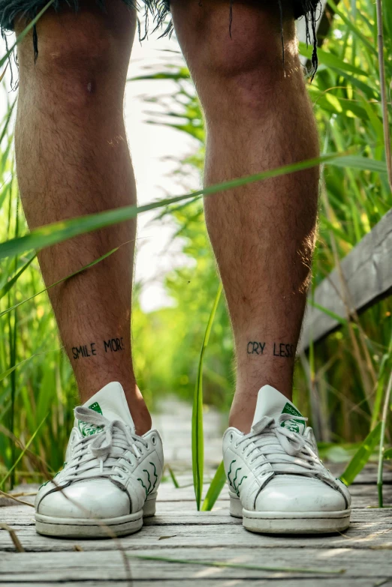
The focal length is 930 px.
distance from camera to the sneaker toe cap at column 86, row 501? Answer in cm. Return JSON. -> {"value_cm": 93.7}
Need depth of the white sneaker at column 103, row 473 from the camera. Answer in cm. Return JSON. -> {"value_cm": 97.4}
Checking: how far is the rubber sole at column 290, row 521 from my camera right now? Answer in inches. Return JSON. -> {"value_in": 36.3}
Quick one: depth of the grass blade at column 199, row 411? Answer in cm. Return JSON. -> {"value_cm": 112.2}
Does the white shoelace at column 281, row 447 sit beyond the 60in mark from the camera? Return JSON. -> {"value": false}
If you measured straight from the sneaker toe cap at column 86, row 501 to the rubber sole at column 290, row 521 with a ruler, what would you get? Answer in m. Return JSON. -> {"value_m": 0.204}
